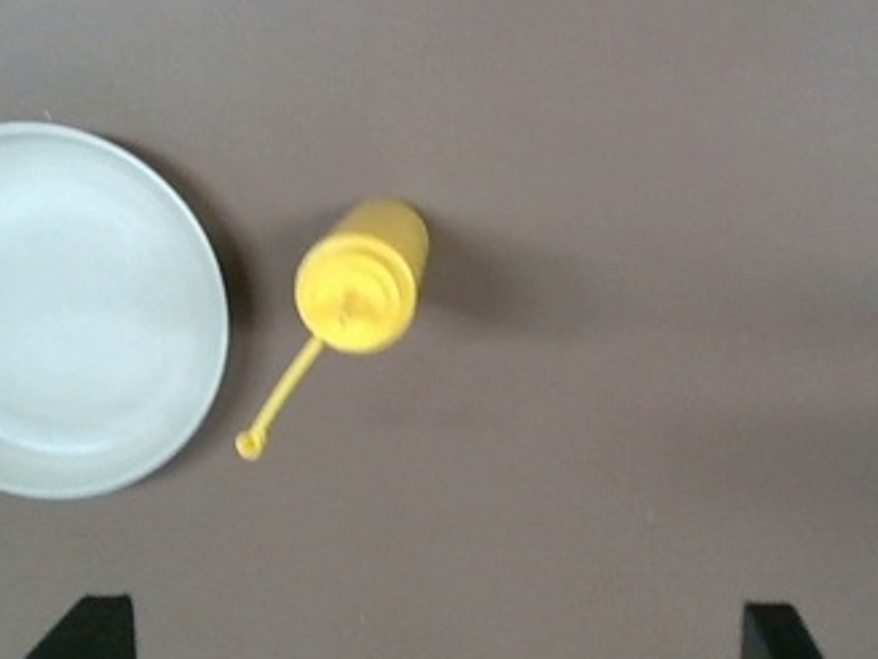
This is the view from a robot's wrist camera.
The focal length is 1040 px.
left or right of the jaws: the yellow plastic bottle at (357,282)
left

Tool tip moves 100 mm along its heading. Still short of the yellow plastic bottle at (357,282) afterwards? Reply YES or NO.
YES

